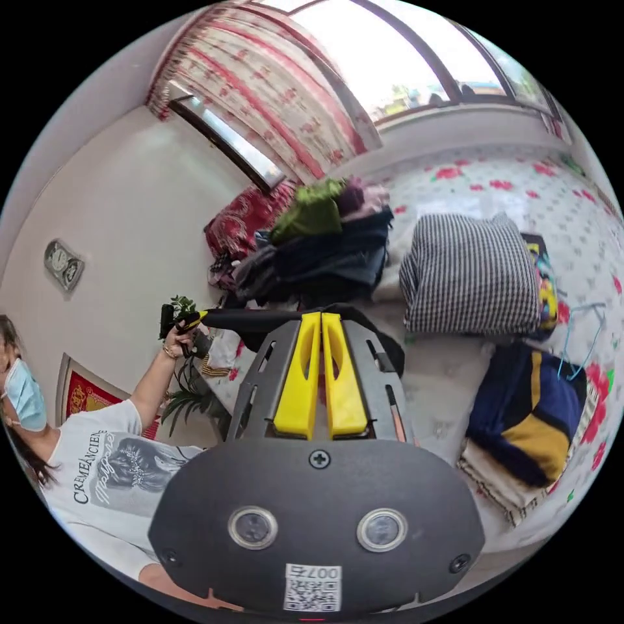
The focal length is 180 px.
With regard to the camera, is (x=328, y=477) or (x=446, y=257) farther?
(x=446, y=257)

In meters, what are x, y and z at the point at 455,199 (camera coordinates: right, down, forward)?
(0.618, -0.514, 0.542)

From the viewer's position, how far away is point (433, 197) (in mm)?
633

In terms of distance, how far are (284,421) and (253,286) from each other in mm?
807

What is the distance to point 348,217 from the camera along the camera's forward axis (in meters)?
0.38

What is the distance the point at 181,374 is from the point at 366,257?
1.58 metres

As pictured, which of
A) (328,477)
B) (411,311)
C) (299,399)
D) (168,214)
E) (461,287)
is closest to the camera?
(328,477)

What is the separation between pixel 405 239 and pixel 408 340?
1.053 feet

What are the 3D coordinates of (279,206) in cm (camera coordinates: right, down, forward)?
(-28.2, -92.7, 132.9)

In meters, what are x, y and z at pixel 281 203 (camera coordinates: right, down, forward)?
(-0.269, -0.958, 1.336)

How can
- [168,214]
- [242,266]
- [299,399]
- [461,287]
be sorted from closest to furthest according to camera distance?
[299,399] → [461,287] → [242,266] → [168,214]

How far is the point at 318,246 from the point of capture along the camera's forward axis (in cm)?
42.7

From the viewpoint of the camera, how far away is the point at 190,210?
131.1 centimetres

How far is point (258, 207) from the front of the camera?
4.163ft

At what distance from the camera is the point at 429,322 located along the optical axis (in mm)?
328

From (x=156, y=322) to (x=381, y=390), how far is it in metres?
1.72

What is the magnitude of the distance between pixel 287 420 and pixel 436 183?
3.820ft

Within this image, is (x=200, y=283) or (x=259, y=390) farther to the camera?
(x=200, y=283)

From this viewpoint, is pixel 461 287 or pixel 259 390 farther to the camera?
pixel 461 287

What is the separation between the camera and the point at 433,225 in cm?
35.2

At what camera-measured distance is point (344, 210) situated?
1.231 feet

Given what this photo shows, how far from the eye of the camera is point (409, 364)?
1.307ft

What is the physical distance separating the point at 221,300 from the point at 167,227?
85.4 centimetres
